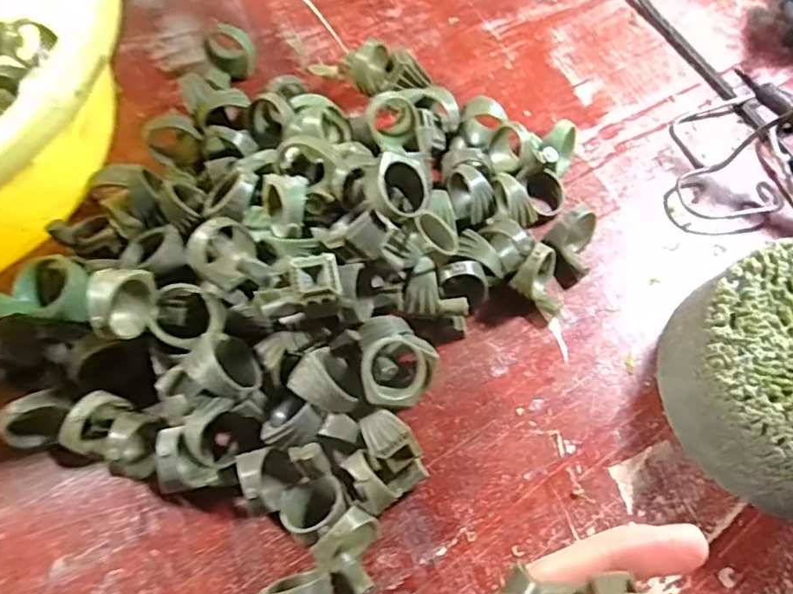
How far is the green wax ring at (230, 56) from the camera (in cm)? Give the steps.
Opposite edges: (209, 34), (253, 71)
Physical size ~ 3.0 cm
Size in the image = sqrt((253 - 209)**2 + (71 - 34)**2) = 57 px
Focal length ~ 550 px
Distance = focal length * physical size / size in the image = 550 * 3.0 / 57 = 28.9 cm
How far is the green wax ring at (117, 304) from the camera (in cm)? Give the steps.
Opposite edges: (85, 304), (157, 304)
Physical size ~ 2.5 cm
Size in the image = 157 - 85 = 72 px
Distance = focal length * physical size / size in the image = 550 * 2.5 / 72 = 19.1 cm
